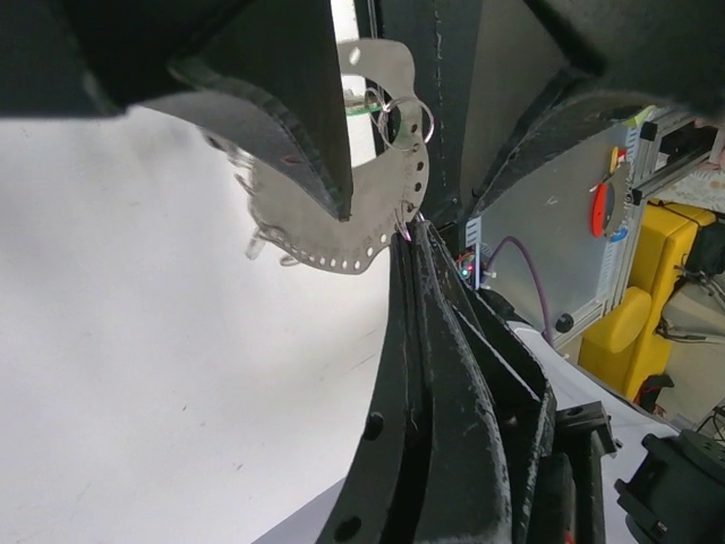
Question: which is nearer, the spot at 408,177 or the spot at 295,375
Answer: Of the spot at 408,177 and the spot at 295,375, nearest the camera position is the spot at 408,177.

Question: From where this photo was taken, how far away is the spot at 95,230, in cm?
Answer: Relative to the camera, the spot at 95,230 sits at a depth of 39.8 centimetres.

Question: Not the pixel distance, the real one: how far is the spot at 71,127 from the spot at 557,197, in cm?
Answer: The straight-line distance between the spot at 71,127 and the spot at 557,197 is 63.1 centimetres.

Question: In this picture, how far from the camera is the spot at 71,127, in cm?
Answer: Measured from the camera, the spot at 71,127 is 35.8 centimetres away.

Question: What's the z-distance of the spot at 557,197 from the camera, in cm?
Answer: The range from the camera to the spot at 557,197 is 73.3 centimetres.

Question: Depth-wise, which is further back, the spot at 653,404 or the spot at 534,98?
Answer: Comparing the spot at 653,404 with the spot at 534,98, the object at greater depth is the spot at 653,404.

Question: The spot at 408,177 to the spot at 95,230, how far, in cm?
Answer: The segment joining the spot at 408,177 and the spot at 95,230 has a length of 30.3 centimetres.

